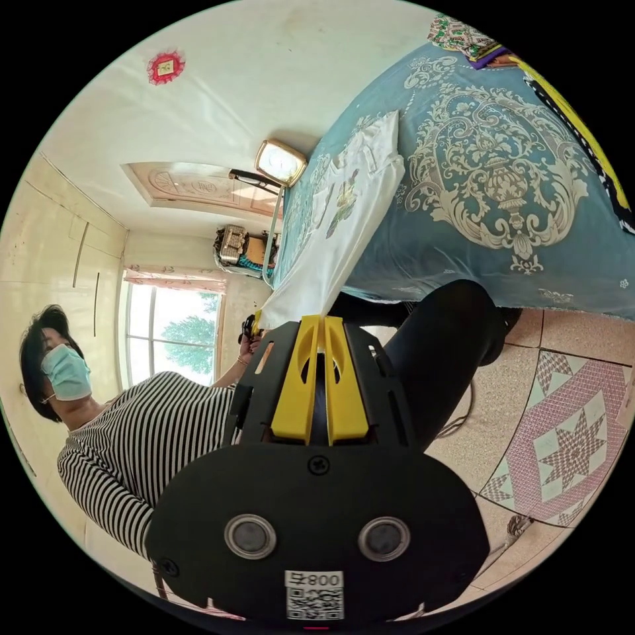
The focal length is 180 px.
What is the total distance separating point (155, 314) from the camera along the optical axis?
3276 millimetres

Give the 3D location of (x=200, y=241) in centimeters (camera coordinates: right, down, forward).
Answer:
(-261.6, -173.4, 331.8)

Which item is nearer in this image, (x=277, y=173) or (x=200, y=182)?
(x=277, y=173)

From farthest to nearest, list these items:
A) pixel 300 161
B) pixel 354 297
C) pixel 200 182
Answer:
pixel 200 182, pixel 300 161, pixel 354 297

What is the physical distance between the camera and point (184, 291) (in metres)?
3.482

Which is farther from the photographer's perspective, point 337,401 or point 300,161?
point 300,161

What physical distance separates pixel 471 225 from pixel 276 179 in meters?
1.887

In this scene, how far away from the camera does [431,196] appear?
0.304 m

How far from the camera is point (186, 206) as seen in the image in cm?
214.6

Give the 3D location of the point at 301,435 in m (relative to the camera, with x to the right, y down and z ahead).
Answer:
(-0.006, 0.040, 0.058)

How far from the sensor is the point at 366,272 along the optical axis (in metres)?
0.549

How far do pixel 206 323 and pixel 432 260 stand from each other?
450.6 cm

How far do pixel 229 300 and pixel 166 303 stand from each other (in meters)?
1.563

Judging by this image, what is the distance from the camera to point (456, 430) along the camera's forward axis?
2.244 ft

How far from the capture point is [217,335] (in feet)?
12.524

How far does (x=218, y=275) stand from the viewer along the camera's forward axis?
358.5cm

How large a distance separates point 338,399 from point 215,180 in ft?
8.963

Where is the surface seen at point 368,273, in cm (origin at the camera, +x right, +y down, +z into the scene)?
(14.9, -14.7, 54.5)

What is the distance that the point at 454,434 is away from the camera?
685mm

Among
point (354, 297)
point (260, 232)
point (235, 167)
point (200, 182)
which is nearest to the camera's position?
point (354, 297)

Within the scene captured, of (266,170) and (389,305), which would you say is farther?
(266,170)

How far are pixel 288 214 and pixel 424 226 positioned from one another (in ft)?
4.950

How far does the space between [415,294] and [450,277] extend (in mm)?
261
